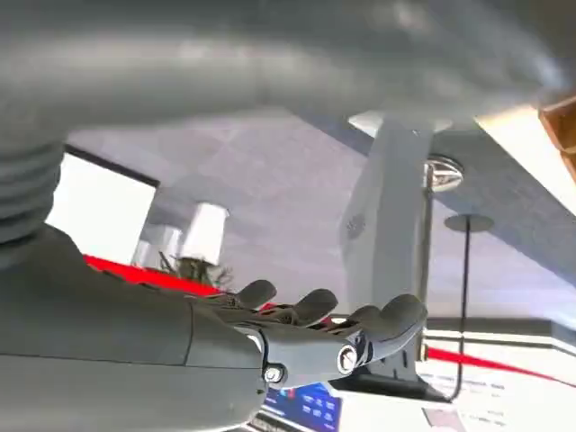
Find the real distance, not the image one, between the surface at <263, 128> and the surface at <366, 196>. Answer in feet. Digits only. 2.4
At what distance from the camera does the surface at <514, 387> appear, in feet? Digits only. 14.3
State how much farther from the camera the surface at <241, 220> is than the surface at <366, 196>. Answer in feet. Digits only. 6.0
Is the surface at <235, 209> further back in the scene than the surface at <263, 128>? Yes or no? Yes.
Find the distance between the surface at <177, 202> and the camera. Answer in feet. Digits only. 10.2
Along the viewing direction, how far away is the surface at <222, 145>, in feet? Digits only. 6.9
